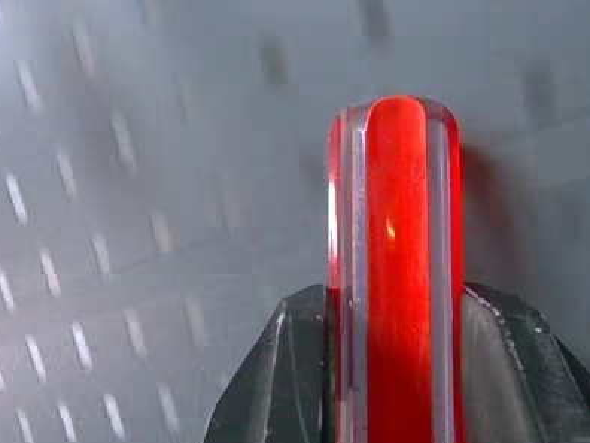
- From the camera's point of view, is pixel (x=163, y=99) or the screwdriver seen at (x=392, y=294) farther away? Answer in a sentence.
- Out of the screwdriver seen at (x=392, y=294) and pixel (x=163, y=99), the one further from the camera is pixel (x=163, y=99).
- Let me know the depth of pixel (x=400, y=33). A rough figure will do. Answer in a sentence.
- The z-distance from the camera to pixel (x=400, y=33) is 4 inches.
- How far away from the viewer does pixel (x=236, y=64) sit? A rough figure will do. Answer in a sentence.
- From the look of it, pixel (x=236, y=64) is 5 inches from the camera.
